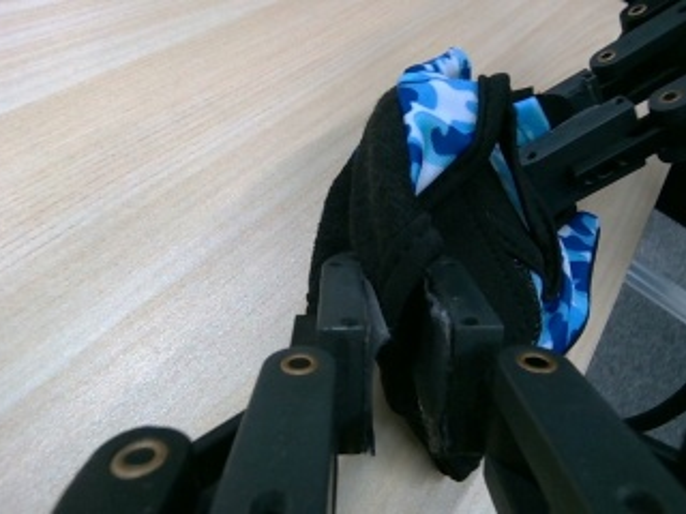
front-most of the surface at (157, 422), the surface at (324, 80): surface at (157, 422)
the surface at (421, 253) camera range (inches): 3
est. distance the surface at (397, 217) to the surface at (157, 422) (inches): 3
true distance the surface at (13, 311) to the surface at (541, 112) (inches): 6
range the surface at (324, 80) to the surface at (421, 253) (inches): 5
